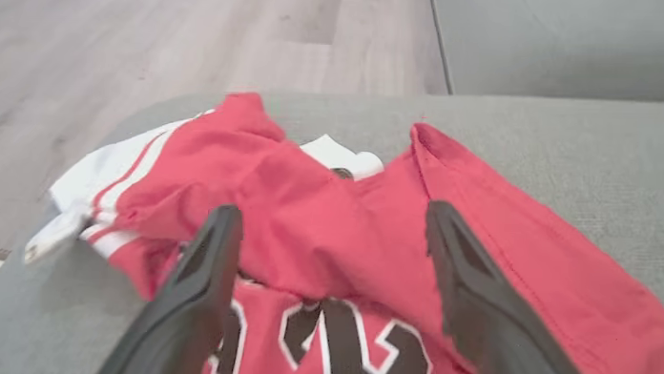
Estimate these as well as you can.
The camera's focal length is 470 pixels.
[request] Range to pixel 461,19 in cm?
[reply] In camera coordinates, pixel 461,19 has a depth of 81.4 centimetres.
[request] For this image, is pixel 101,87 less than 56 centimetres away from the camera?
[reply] No
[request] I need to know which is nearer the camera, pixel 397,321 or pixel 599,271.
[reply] When pixel 397,321 and pixel 599,271 are compared by distance to the camera, the closer is pixel 397,321.
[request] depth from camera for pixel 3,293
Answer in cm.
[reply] In camera coordinates, pixel 3,293 has a depth of 24.9 centimetres.
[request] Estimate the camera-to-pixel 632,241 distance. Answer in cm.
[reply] The range from the camera to pixel 632,241 is 24.6 centimetres.
